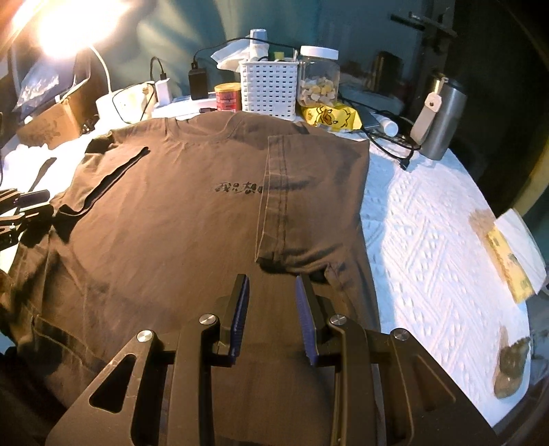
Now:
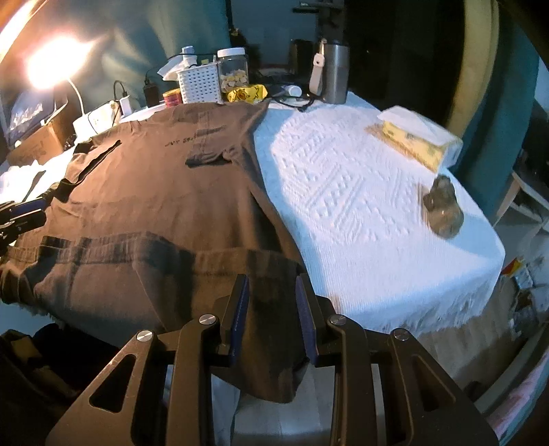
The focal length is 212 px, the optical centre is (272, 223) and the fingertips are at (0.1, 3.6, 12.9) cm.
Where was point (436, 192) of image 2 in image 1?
[514, 355]
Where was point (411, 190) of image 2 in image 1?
[496, 338]
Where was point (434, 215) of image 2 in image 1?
[503, 379]
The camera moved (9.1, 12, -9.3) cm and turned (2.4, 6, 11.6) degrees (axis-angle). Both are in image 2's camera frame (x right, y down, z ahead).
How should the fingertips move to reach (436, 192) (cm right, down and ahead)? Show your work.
Match in image 1: (514, 355)
Lens distortion: too large to triangulate
Estimated depth: about 17.4 cm
Right of the camera: about 17.4 cm
Down from the camera: about -3.2 cm
Offset = (right, down, depth) - fingertips = (17.4, -3.2, 17.4) - (0.1, 3.6, 12.9) = (17.3, -6.8, 4.5) cm
Between the fingers? no
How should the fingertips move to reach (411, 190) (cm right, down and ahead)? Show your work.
Match in image 1: (496, 338)
Lens distortion: too large to triangulate
Estimated depth: about 21.3 cm
Right of the camera: about 16.7 cm
Down from the camera: about -3.9 cm
Offset = (right, down, depth) - fingertips = (16.7, -3.9, 21.3) - (0.1, 3.6, 12.9) = (16.6, -7.5, 8.4) cm
Between the fingers? no
